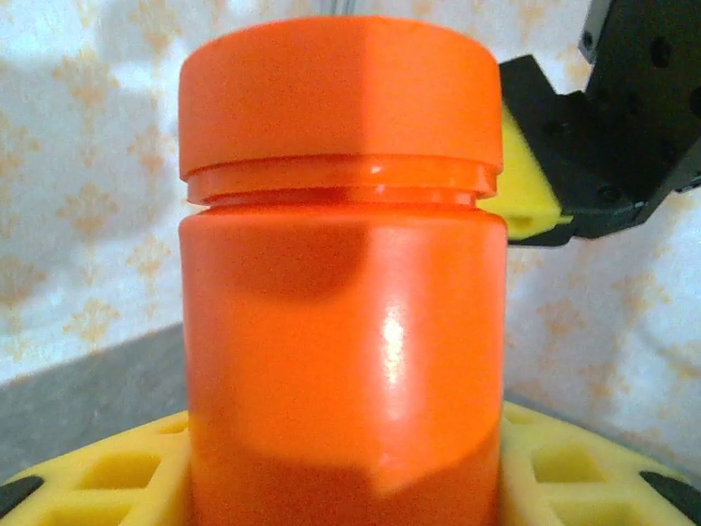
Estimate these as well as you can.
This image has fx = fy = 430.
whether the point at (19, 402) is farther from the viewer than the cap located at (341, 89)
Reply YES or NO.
YES
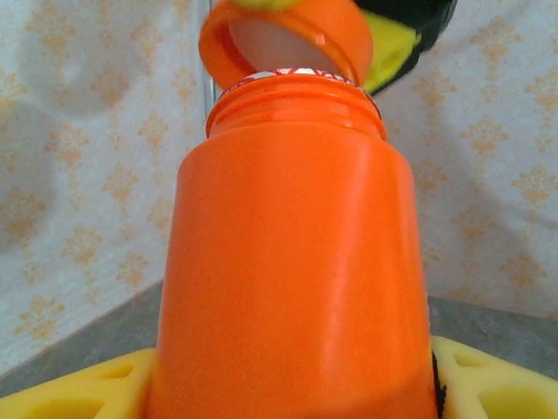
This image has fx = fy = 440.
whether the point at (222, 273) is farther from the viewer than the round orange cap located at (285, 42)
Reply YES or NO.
NO
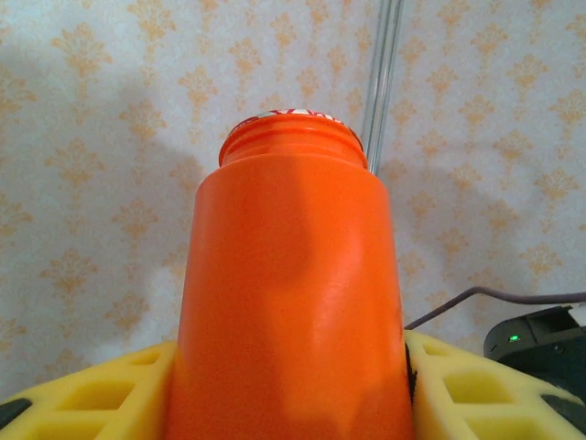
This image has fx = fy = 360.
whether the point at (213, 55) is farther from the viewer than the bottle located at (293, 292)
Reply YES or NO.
YES
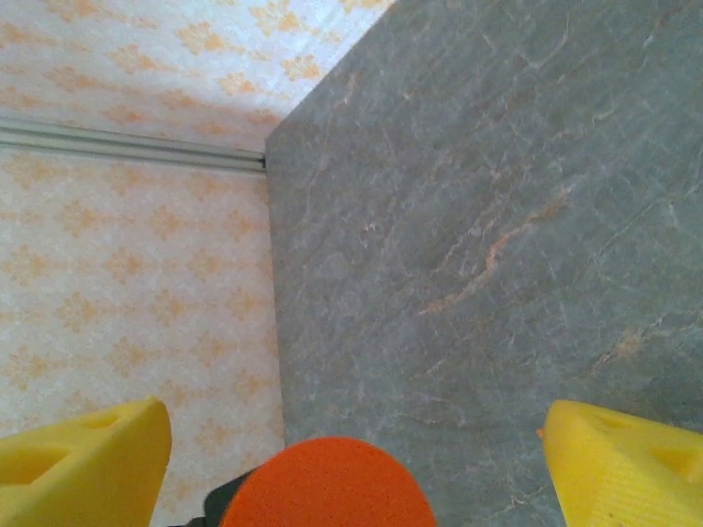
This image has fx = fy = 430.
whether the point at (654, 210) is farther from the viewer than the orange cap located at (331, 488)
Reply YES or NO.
YES
